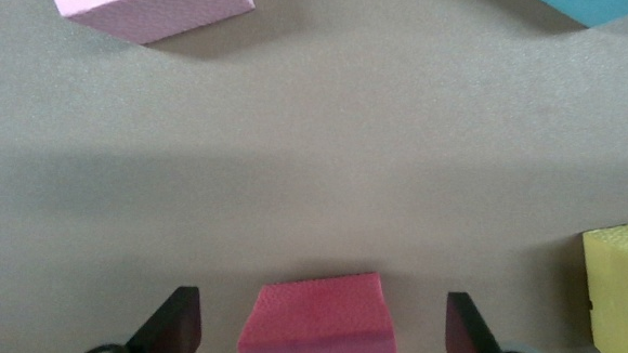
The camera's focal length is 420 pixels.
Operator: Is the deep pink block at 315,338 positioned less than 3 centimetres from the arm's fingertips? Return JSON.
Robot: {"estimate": true}
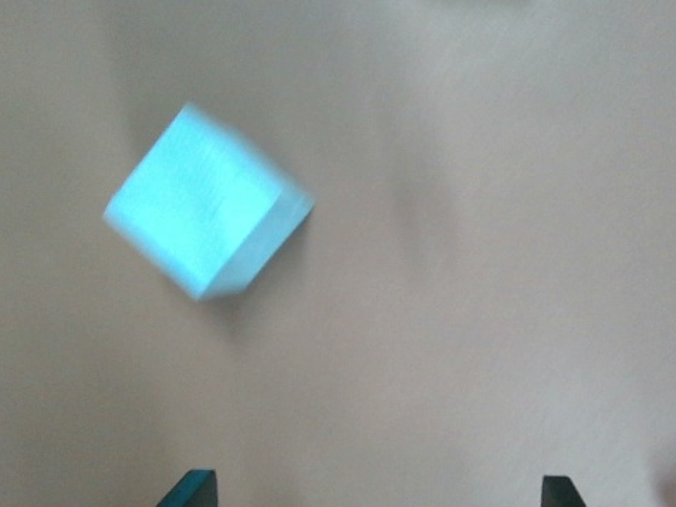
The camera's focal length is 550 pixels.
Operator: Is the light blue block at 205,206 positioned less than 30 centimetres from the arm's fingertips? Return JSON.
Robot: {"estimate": true}
